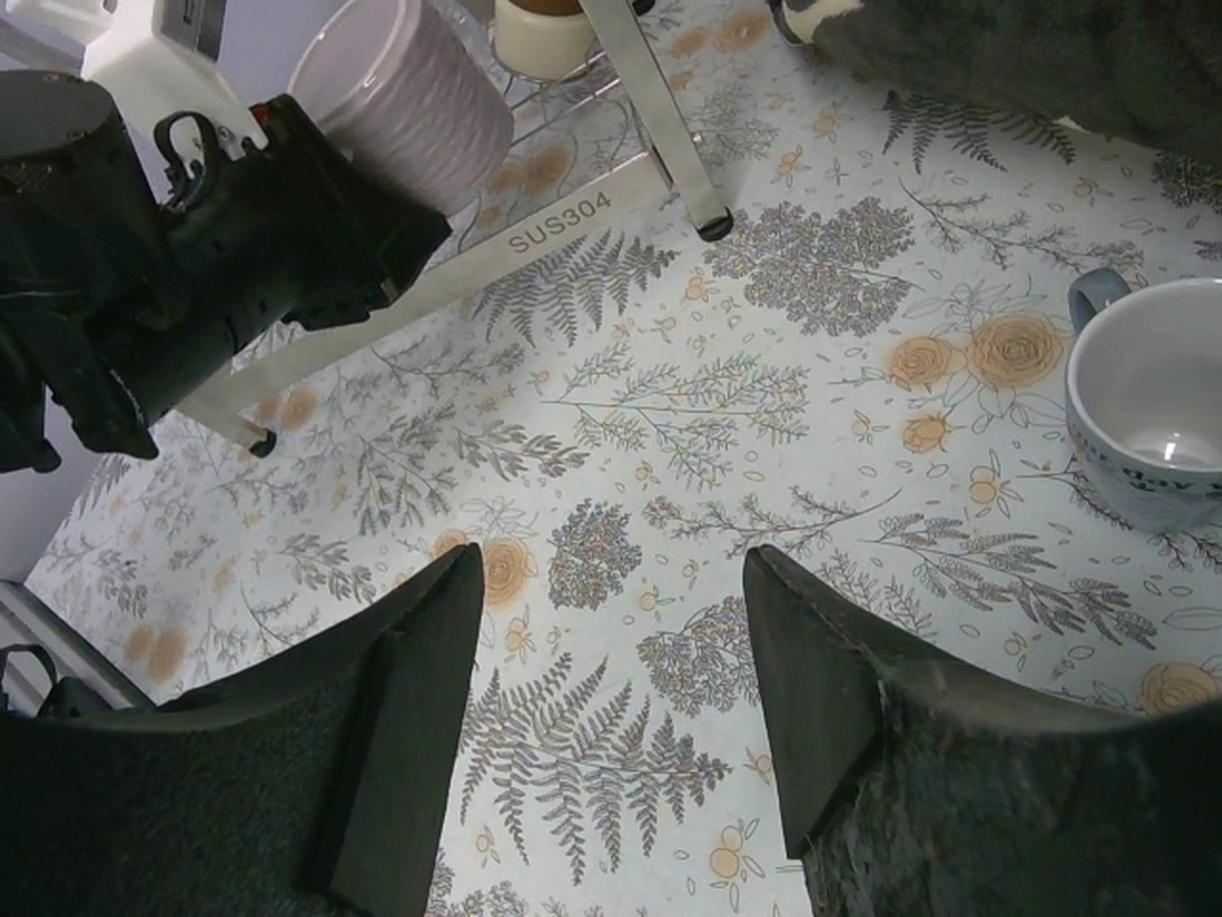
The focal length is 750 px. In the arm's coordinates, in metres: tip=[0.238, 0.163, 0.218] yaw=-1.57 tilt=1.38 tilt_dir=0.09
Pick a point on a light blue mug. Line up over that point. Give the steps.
Light blue mug: pixel (1142, 381)
Where the gripper would land: (848, 719)
Gap right in the picture ≈ 0.133 m
Gap up in the picture ≈ 0.104 m
Picture right, in the arm's axes = (cos(yaw), sin(yaw)) = (cos(-1.57), sin(-1.57)) = (0.001, -1.000)
Picture up, in the arm's axes = (-sin(yaw), cos(yaw)) = (1.000, 0.001)
Move = gap right · picture right + gap up · picture up = 0.133 · (0.001, -1.000) + 0.104 · (1.000, 0.001) = (0.104, -0.133) m
Goal = tip + move = (0.238, 0.163) + (0.104, -0.133) = (0.342, 0.030) m
Distance to move = √(0.104² + (-0.133)²) = 0.169 m
Lined up before moving (within 0.02 m)? 0.169 ≥ 0.02, so no
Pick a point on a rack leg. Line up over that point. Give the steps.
Rack leg: pixel (669, 119)
Where the gripper would land: (848, 719)
Gap right in the picture ≈ -0.030 m
Gap up in the picture ≈ 0.288 m
Picture right, in the arm's axes = (cos(yaw), sin(yaw)) = (cos(-1.57), sin(-1.57)) = (0.001, -1.000)
Picture up, in the arm's axes = (-sin(yaw), cos(yaw)) = (1.000, 0.001)
Move = gap right · picture right + gap up · picture up = -0.030 · (0.001, -1.000) + 0.288 · (1.000, 0.001) = (0.288, 0.030) m
Goal = tip + move = (0.238, 0.163) + (0.288, 0.030) = (0.526, 0.193) m
Distance to move = √(0.288² + 0.030²) = 0.290 m
Lined up before moving (within 0.02 m)? 0.290 ≥ 0.02, so no
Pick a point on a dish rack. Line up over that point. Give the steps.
Dish rack: pixel (642, 161)
Where the gripper would land: (848, 719)
Gap right in the picture ≈ -0.053 m
Gap up in the picture ≈ 0.284 m
Picture right, in the arm's axes = (cos(yaw), sin(yaw)) = (cos(-1.57), sin(-1.57)) = (0.001, -1.000)
Picture up, in the arm's axes = (-sin(yaw), cos(yaw)) = (1.000, 0.001)
Move = gap right · picture right + gap up · picture up = -0.053 · (0.001, -1.000) + 0.284 · (1.000, 0.001) = (0.284, 0.053) m
Goal = tip + move = (0.238, 0.163) + (0.284, 0.053) = (0.522, 0.216) m
Distance to move = √(0.284² + 0.053²) = 0.289 m
Lined up before moving (within 0.02 m)? 0.289 ≥ 0.02, so no
